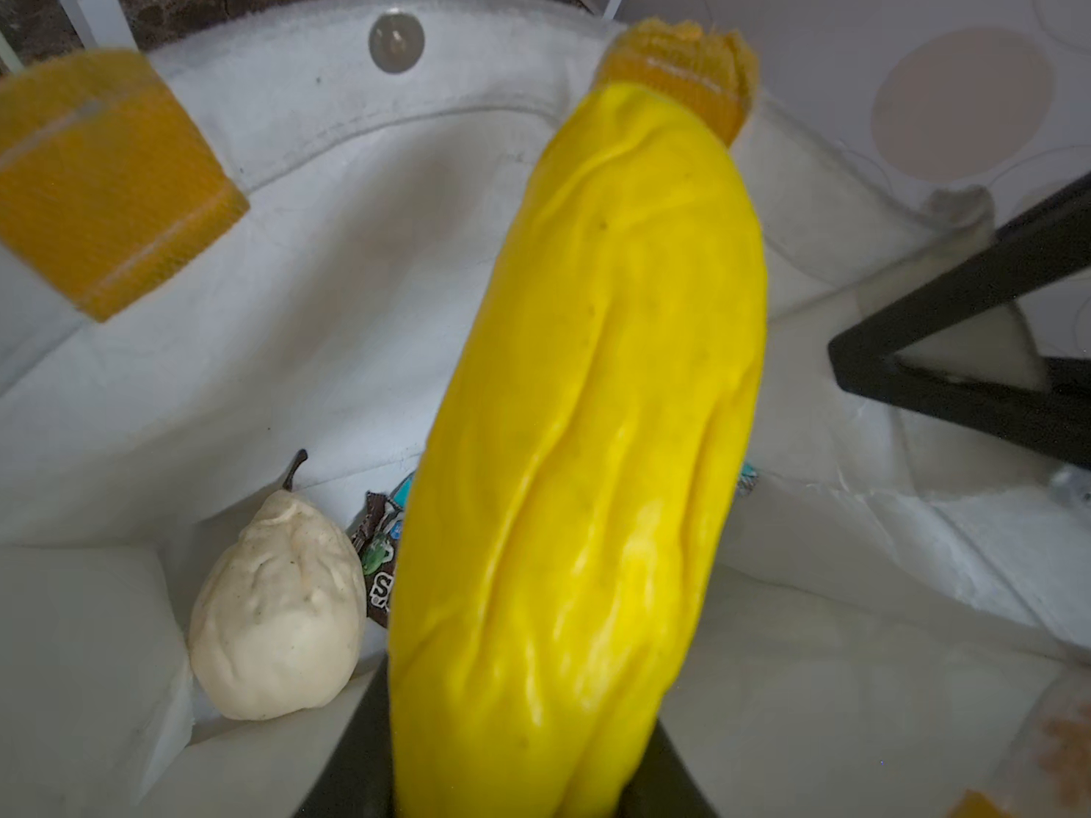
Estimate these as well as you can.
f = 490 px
How wide is the white pear where the fingers would close on it? Measure in inches.
Answer: 2.8
which one closer to camera, the long yellow vegetable or the white pear?
Answer: long yellow vegetable
